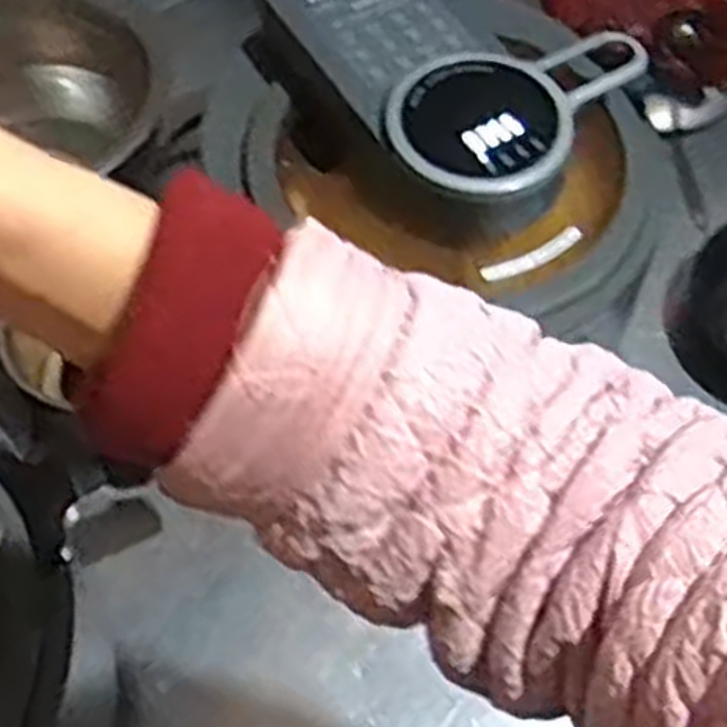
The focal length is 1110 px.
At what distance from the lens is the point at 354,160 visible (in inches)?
29.19

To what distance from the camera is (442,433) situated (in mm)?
337

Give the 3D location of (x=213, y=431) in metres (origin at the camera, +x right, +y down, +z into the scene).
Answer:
(-0.042, 0.019, 0.330)

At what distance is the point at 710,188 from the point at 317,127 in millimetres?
422

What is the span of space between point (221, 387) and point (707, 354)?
62.6 cm

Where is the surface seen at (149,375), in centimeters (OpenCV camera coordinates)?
(-5.8, 0.2, 31.4)

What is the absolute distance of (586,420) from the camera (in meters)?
0.348

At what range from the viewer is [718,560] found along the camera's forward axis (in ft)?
1.017

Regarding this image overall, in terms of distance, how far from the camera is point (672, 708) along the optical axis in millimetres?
301

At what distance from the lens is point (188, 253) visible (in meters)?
0.314

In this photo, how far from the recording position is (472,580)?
0.344 m

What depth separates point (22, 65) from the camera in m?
0.891

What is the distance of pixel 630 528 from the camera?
12.89 inches

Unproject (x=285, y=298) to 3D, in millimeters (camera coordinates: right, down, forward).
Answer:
(-22, -19, 322)
